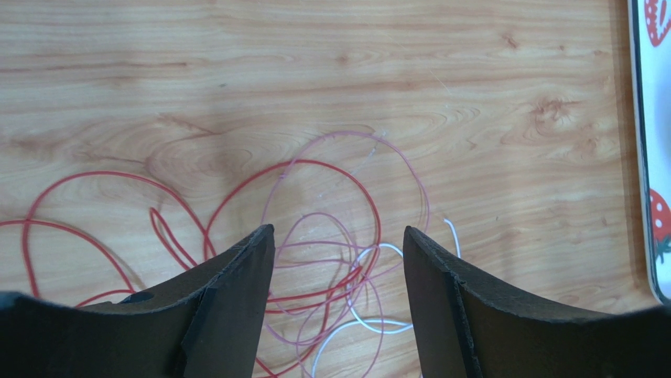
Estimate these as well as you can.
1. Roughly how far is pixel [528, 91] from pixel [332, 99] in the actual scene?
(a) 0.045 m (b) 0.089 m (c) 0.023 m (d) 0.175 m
(d)
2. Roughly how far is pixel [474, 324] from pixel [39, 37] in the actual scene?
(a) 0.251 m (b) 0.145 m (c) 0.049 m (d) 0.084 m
(a)
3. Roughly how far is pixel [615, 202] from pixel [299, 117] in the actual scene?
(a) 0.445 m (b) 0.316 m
(b)
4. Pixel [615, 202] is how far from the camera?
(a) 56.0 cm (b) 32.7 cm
(b)
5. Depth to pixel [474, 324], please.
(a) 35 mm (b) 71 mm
(b)
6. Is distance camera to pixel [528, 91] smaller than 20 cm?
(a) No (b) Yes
(a)
